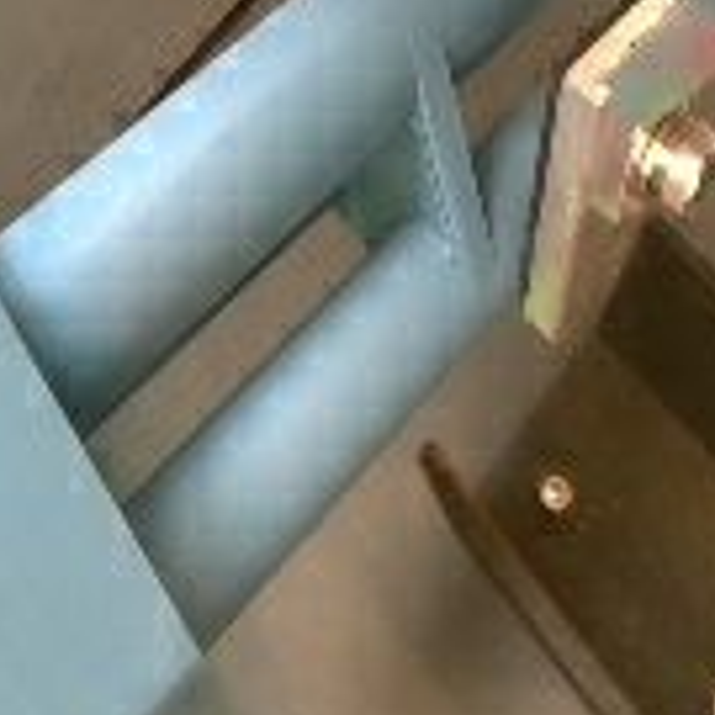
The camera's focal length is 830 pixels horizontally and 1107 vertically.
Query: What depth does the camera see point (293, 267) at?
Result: Roughly 35.4 centimeters from the viewpoint.
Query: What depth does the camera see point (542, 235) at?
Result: Roughly 13.0 centimeters from the viewpoint.
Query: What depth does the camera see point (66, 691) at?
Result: Roughly 9.2 centimeters from the viewpoint.
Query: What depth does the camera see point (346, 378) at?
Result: Roughly 12.2 centimeters from the viewpoint.
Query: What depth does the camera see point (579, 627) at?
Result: Roughly 27.9 centimeters from the viewpoint.
